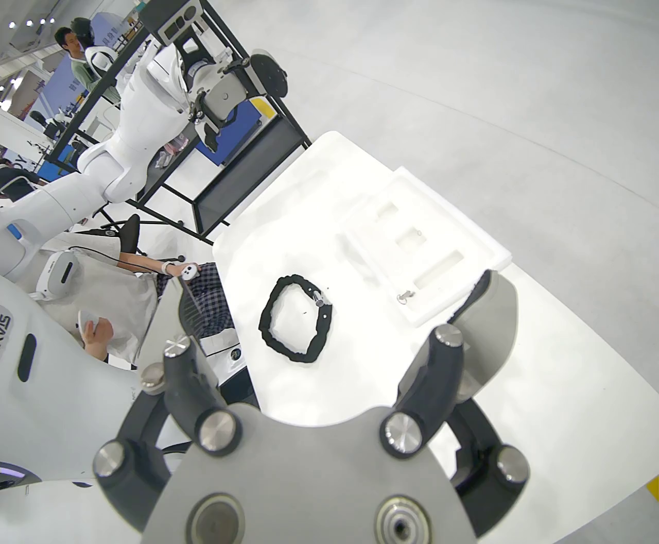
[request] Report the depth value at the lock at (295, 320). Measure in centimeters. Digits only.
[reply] 60.7
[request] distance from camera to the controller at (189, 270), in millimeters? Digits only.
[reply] 971
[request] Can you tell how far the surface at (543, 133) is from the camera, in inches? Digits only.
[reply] 40.6
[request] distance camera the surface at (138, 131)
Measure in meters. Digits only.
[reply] 0.461
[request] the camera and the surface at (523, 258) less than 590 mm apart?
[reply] no
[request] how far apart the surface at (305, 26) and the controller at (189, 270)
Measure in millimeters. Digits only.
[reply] 3343
